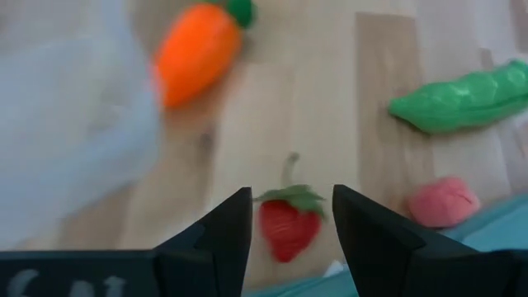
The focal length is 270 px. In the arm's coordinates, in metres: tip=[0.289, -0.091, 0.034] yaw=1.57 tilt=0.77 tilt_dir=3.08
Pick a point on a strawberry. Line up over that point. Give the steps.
Strawberry: at (290, 209)
Spot straight below the gripper: (285, 208)
Gap right in the image ~ 0.003 m
Gap up in the image ~ -0.001 m
Image right, in the arm's axes = (cos(yaw), sin(yaw)) = (cos(1.57), sin(1.57)) = (0.001, 1.000)
Image up, in the arm's axes = (-sin(yaw), cos(yaw)) = (-1.000, 0.001)
Move = gap right * image right + gap up * image up = 0.003 * (0.001, 1.000) + (-0.001) * (-1.000, 0.001) = (0.001, 0.003) m
New position = tip + move = (0.289, -0.091) + (0.001, 0.003) = (0.290, -0.088) m
Length of the move = sqrt(0.001**2 + 0.003**2) = 0.003 m
Lined up to begin with (within 0.02 m)? 0.003 < 0.02, so yes
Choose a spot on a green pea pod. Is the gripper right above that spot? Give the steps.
Green pea pod: at (470, 101)
Spot straight below the gripper: (285, 208)
Gap right in the image ~ 0.107 m
Gap up in the image ~ 0.059 m
Image right, in the arm's axes = (cos(yaw), sin(yaw)) = (cos(1.57), sin(1.57)) = (0.001, 1.000)
Image up, in the arm's axes = (-sin(yaw), cos(yaw)) = (-1.000, 0.001)
Move = gap right * image right + gap up * image up = 0.107 * (0.001, 1.000) + 0.059 * (-1.000, 0.001) = (-0.059, 0.107) m
New position = tip + move = (0.289, -0.091) + (-0.059, 0.107) = (0.230, 0.016) m
Length of the move = sqrt((-0.059)**2 + 0.107**2) = 0.122 m
Lined up (within 0.02 m)? 0.122 >= 0.02, so no
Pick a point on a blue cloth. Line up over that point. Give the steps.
Blue cloth: at (492, 231)
Spot straight below the gripper: (285, 208)
Gap right in the image ~ 0.103 m
Gap up in the image ~ -0.011 m
Image right, in the arm's axes = (cos(yaw), sin(yaw)) = (cos(1.57), sin(1.57)) = (0.001, 1.000)
Image up, in the arm's axes = (-sin(yaw), cos(yaw)) = (-1.000, 0.001)
Move = gap right * image right + gap up * image up = 0.103 * (0.001, 1.000) + (-0.011) * (-1.000, 0.001) = (0.011, 0.103) m
New position = tip + move = (0.289, -0.091) + (0.011, 0.103) = (0.300, 0.012) m
Length of the move = sqrt(0.011**2 + 0.103**2) = 0.104 m
Lined up to begin with (within 0.02 m)? 0.104 >= 0.02, so no
